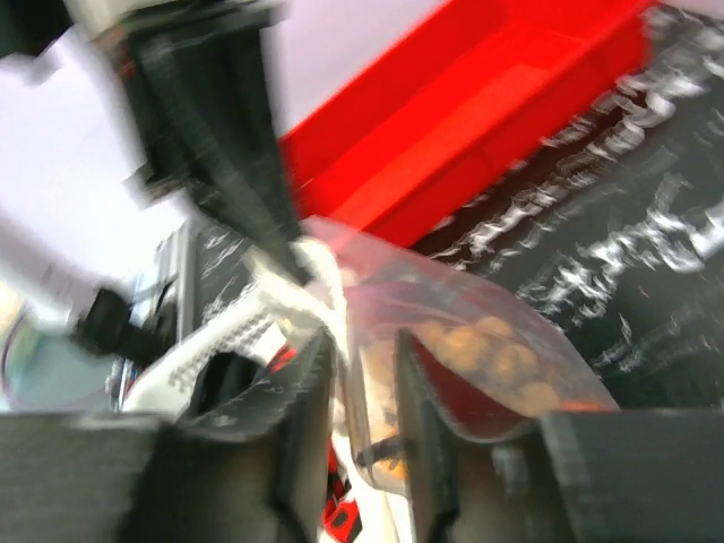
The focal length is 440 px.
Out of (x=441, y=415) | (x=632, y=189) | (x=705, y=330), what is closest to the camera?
(x=441, y=415)

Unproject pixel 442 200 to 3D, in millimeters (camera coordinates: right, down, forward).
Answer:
(80, -79, 463)

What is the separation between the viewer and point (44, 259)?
51.0cm

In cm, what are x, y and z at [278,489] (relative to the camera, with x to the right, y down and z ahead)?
(-1.2, 2.9, 6.0)

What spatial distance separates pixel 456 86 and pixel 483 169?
0.227 meters

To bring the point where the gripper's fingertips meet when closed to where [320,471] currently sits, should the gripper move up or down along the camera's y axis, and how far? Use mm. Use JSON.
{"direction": "down", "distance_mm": 29}

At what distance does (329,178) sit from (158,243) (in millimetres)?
433

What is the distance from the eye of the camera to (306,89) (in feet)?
2.486

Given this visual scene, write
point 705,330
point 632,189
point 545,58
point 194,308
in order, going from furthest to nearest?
1. point 194,308
2. point 545,58
3. point 632,189
4. point 705,330

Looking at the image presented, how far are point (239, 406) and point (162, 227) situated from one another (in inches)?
34.80

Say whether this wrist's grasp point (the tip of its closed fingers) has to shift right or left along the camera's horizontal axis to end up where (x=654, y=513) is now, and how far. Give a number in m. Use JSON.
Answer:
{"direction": "right", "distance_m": 0.021}

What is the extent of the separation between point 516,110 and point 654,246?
171 millimetres

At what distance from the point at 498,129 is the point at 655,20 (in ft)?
0.790

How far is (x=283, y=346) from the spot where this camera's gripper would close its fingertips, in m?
0.243

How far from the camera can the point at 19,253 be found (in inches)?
19.15

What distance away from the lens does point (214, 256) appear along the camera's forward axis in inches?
29.08

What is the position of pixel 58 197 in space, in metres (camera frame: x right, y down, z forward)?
(-0.548, -0.140, 0.779)

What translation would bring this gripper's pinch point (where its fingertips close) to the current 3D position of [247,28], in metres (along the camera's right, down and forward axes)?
(-0.047, -0.121, 0.031)

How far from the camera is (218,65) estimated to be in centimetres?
18.0

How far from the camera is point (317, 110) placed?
634mm

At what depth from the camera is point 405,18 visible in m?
0.721

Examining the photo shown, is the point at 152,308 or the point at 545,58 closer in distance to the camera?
the point at 545,58

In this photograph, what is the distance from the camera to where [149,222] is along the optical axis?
2.807 feet

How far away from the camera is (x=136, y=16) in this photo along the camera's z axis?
0.166 meters

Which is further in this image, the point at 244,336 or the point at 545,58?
the point at 545,58

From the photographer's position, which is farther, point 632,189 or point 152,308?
point 152,308

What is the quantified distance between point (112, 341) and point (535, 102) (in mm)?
568
